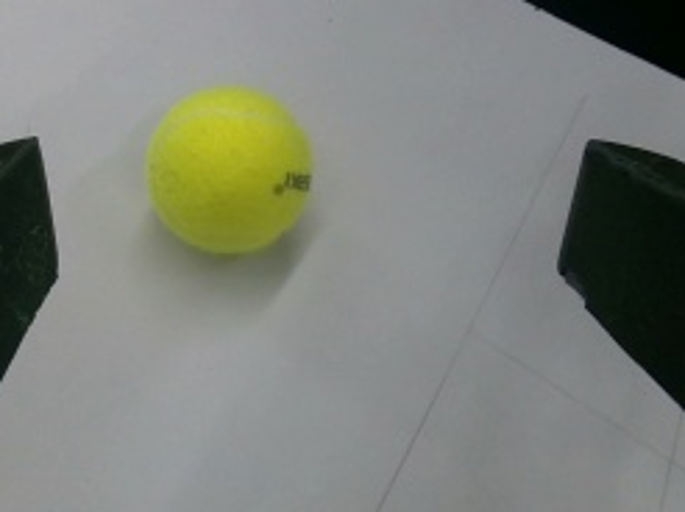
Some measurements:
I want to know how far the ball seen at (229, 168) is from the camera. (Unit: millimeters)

214 mm

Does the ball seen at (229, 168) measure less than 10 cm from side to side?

yes

